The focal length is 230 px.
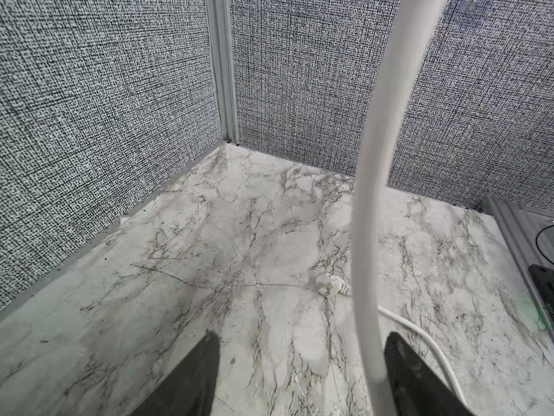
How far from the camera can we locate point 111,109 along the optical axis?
0.41 metres

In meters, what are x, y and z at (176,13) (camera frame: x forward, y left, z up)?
(0.465, 0.188, 0.345)

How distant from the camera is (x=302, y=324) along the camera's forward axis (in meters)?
0.31

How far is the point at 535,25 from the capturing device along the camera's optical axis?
0.37 metres

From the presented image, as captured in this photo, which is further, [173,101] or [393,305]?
[173,101]

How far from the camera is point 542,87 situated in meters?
0.41

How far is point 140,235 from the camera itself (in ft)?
1.34

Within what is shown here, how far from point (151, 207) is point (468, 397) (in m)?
0.54

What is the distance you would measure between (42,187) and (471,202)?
86.0 cm

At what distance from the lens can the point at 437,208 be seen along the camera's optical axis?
50.2 cm

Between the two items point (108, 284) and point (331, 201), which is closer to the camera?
point (108, 284)

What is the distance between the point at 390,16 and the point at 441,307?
0.50 m

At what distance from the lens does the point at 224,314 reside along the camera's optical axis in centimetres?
31.5

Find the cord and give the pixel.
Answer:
[370,216]

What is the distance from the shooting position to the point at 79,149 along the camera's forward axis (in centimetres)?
37.7

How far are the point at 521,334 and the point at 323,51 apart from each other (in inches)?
23.49

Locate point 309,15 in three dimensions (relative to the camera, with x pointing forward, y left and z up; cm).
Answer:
(48.9, -7.0, 37.9)

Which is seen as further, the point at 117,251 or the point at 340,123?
the point at 340,123
